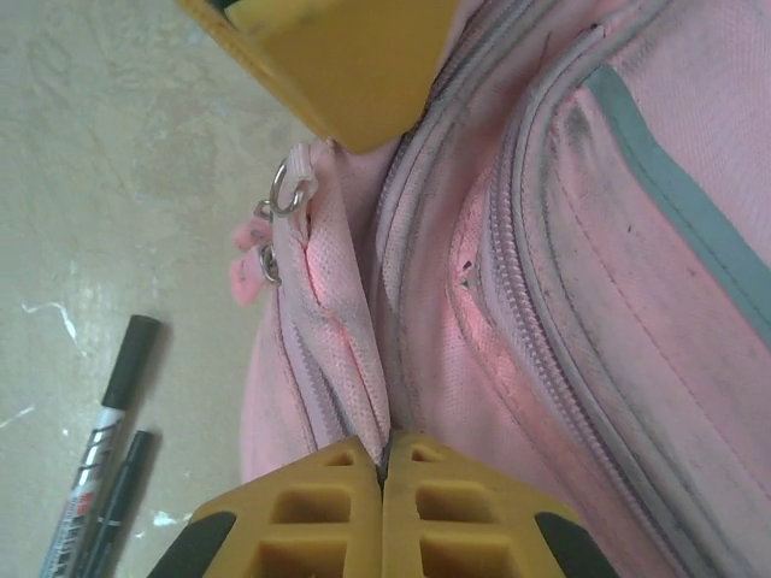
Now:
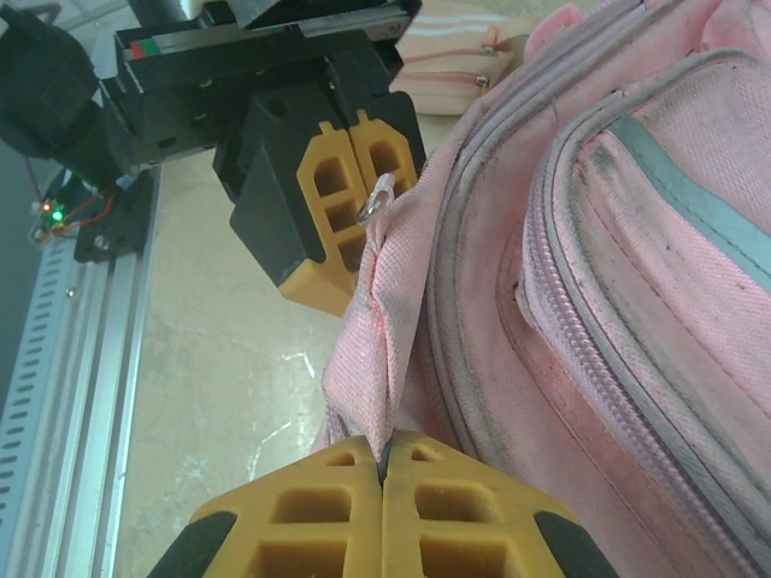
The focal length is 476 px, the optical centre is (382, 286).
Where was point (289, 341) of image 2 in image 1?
[35, 284]
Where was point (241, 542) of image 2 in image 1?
on the gripper
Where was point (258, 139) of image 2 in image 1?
out of view
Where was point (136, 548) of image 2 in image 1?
out of view
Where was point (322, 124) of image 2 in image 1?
out of view
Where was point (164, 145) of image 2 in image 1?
moved
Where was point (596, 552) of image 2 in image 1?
on the gripper
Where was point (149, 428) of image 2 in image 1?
out of view
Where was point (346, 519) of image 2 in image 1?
on the gripper
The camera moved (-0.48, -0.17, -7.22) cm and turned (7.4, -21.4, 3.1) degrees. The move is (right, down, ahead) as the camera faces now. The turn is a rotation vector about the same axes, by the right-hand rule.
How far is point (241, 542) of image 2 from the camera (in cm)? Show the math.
In image 1: it moves with the camera, so can't triangulate
Depth by eye ~ 5.7 cm
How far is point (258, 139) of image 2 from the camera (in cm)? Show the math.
In image 1: out of view, so can't triangulate
Depth by eye ~ 13.3 cm
